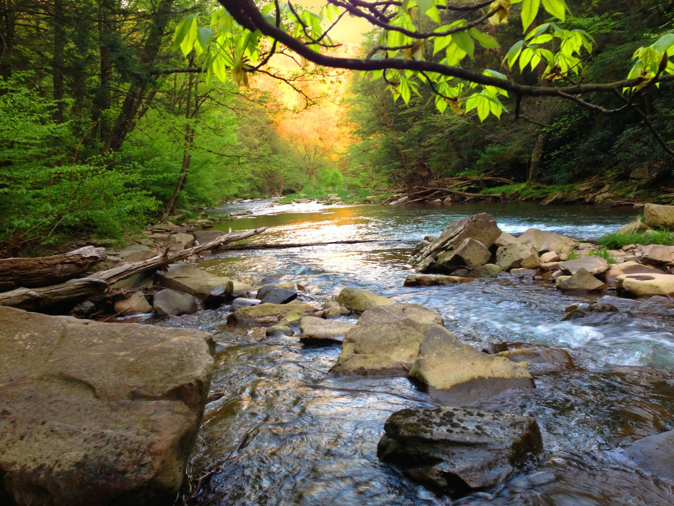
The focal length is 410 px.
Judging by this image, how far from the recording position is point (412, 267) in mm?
8717

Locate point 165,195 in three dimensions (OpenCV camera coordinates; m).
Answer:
(-7.30, -2.46, 17.63)

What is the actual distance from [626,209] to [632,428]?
1370 centimetres

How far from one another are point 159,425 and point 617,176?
62.3ft

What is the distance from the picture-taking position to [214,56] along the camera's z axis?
3.84 ft

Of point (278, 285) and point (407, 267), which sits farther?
point (407, 267)

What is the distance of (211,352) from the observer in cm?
257

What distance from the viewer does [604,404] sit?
9.84 ft

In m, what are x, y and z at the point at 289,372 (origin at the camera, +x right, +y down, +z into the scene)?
(-0.45, 1.12, 3.88)

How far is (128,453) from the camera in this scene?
1.88 meters

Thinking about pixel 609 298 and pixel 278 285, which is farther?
pixel 278 285

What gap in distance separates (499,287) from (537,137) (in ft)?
56.4

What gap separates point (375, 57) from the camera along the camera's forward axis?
3.61 ft

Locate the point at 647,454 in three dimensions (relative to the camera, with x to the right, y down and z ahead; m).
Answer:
(1.76, 1.14, 2.34)

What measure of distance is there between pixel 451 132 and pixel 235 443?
1143 inches

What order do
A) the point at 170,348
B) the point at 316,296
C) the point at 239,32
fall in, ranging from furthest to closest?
the point at 316,296 > the point at 170,348 > the point at 239,32

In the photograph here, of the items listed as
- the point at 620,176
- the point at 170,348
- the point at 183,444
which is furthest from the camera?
the point at 620,176

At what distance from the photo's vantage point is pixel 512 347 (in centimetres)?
430

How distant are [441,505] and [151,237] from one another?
11641 mm

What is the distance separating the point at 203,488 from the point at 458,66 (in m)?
2.37

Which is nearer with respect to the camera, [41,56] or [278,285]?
[278,285]

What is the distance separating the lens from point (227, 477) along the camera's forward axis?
236cm

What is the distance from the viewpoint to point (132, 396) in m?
2.14
